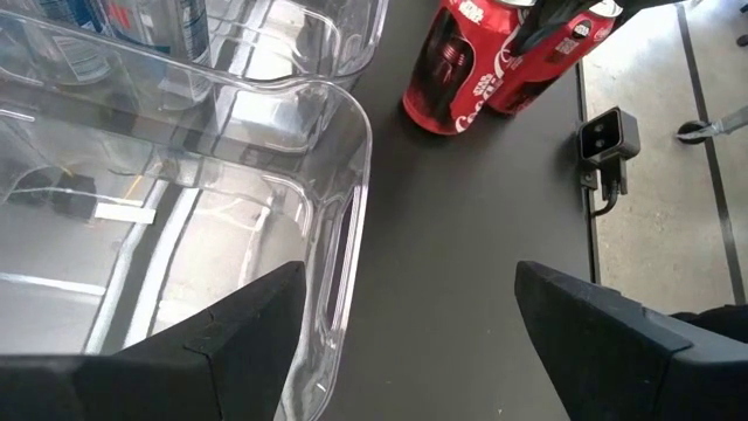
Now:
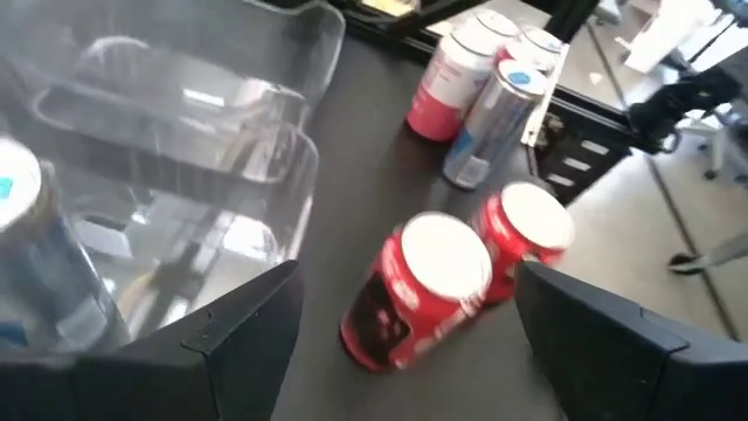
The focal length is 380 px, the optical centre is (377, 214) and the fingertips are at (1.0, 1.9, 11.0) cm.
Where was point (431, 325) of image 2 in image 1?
[493, 50]
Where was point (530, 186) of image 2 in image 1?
out of view
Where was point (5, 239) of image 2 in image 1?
out of view
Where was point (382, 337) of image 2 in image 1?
[446, 79]
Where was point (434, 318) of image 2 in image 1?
[496, 36]
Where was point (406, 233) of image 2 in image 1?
out of view
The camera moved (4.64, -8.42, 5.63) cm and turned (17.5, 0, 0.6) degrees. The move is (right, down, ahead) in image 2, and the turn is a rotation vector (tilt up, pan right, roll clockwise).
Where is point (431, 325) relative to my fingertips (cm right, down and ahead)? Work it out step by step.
Same point in image 1: (493, 50)
Lens distortion: small
Without the rotation = (493, 50) rotated by (-17.5, 0, -0.6) degrees = (483, 174)
Parallax in y = 174 - 325 = -151 px
Pixels from centre = 174 - 214 = -40 px
Depth = (focal length × move down - pixels from centre × move ahead) / parallax = (380 × (-8.42) - (-40) × 5.63) / (-151) = (-3199.6 - (-225.2)) / (-151) = -2974.4 / (-151) = 19.7 cm
Right of the camera = (x - centre x) × depth / focal length = (431 - 377) × 19.7 / 380 = 2.8 cm
Down from the camera = (y - centre y) × depth / focal length = (325 - 214) × 19.7 / 380 = 5.8 cm
Offset = (right, down, depth) - fingertips = (2.8, 5.8, 19.7) - (1.0, 1.9, 11.0) = (1.8, 3.9, 8.7) cm
Would the fingertips close on that exact spot? no
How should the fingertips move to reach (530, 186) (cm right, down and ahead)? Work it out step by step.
Same point in image 1: out of view, so can't triangulate
Estimated depth ≈ 26.2 cm
Right of the camera = (x - centre x) × depth / focal length = (530 - 377) × 26.2 / 380 = 10.5 cm
Down from the camera = (y - centre y) × depth / focal length = (186 - 214) × 26.2 / 380 = -1.9 cm
Offset = (right, down, depth) - fingertips = (10.5, -1.9, 26.2) - (1.0, 1.9, 11.0) = (9.5, -3.8, 15.2) cm
Would the fingertips close on that exact spot? no
